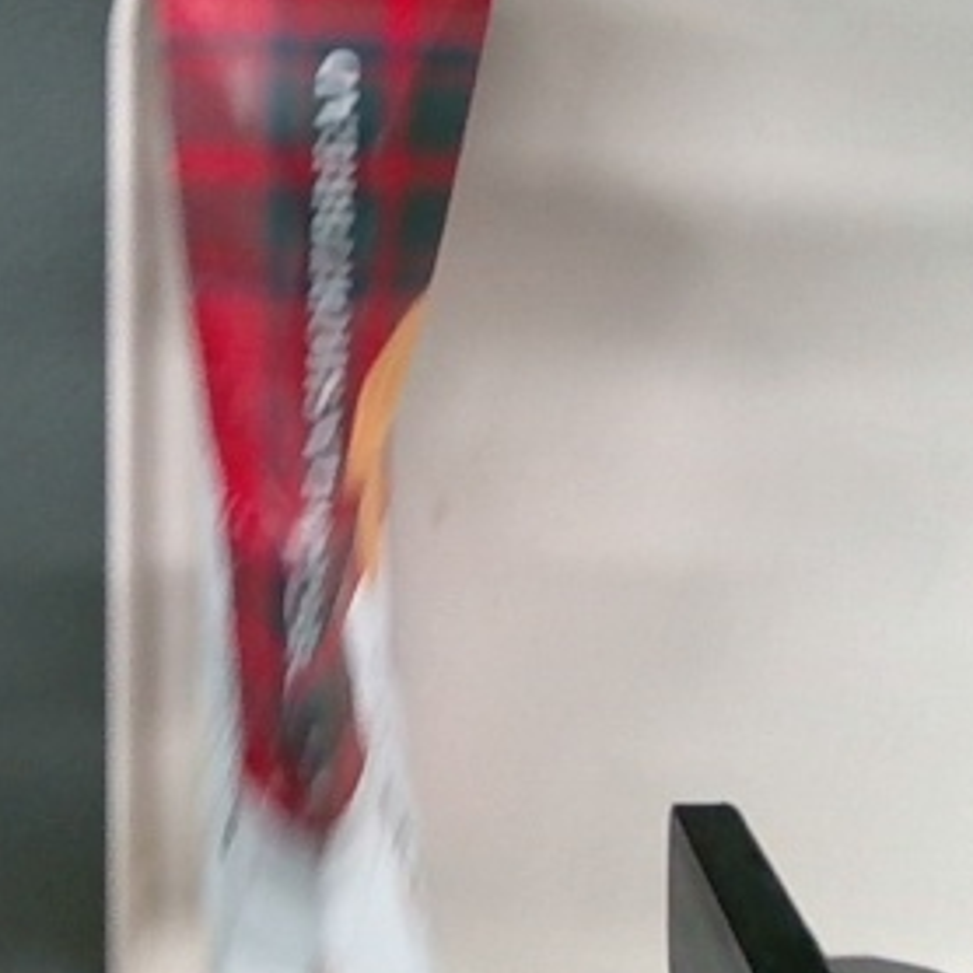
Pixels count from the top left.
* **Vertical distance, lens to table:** 11 inches
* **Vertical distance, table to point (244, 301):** 5 inches
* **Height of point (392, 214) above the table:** 5 inches
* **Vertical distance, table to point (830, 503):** 0 inches
